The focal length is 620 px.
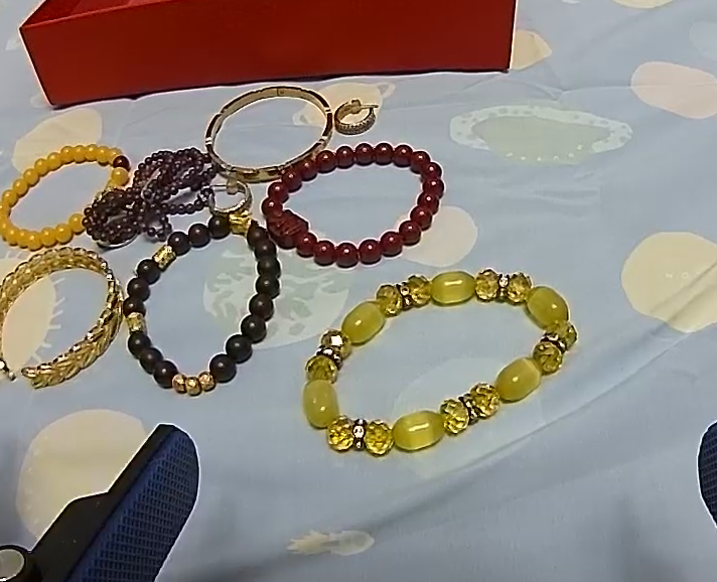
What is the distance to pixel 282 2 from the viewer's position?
0.823ft

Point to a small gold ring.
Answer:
[356, 118]

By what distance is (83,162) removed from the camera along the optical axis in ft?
0.88

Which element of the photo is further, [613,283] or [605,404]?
[613,283]

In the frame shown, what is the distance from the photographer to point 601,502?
150mm

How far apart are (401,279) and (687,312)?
3.74 inches

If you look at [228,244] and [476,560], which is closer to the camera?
[476,560]

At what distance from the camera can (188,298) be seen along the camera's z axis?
0.21 meters

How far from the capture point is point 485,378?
0.18 m

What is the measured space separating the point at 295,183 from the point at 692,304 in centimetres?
15.1

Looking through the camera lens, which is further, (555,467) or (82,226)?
(82,226)

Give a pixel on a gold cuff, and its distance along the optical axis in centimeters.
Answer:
[110,332], 20.5 centimeters

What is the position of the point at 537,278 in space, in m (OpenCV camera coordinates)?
(0.058, -0.004, 0.199)

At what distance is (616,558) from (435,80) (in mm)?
215

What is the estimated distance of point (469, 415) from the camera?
0.17 m

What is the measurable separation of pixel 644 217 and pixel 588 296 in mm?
44

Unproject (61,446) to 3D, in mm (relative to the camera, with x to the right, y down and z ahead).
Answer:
(-97, 50, 182)

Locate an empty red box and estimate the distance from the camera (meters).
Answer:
[286,35], 0.265 meters

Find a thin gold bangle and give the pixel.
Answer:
(231, 156)

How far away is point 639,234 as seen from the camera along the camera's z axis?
0.20 metres

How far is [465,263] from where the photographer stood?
0.21 metres
